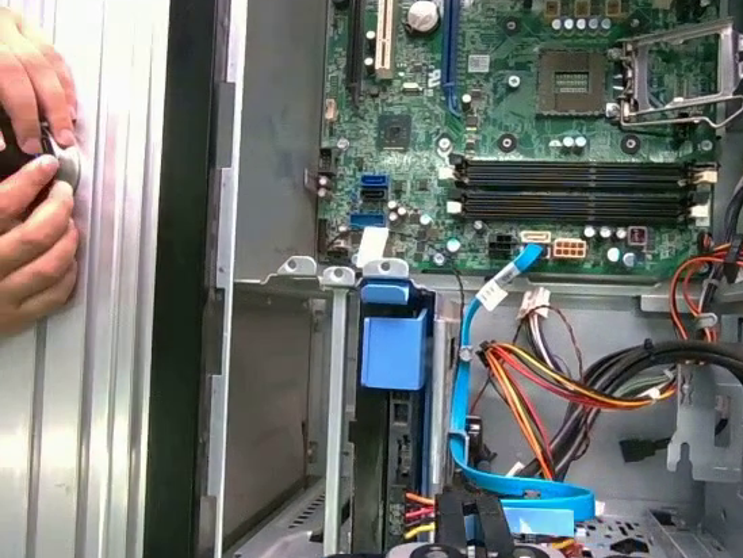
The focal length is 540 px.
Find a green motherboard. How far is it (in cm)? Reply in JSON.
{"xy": [477, 155], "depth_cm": 33.5}
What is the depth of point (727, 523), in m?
0.288
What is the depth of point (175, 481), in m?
0.190
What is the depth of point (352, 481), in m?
0.202
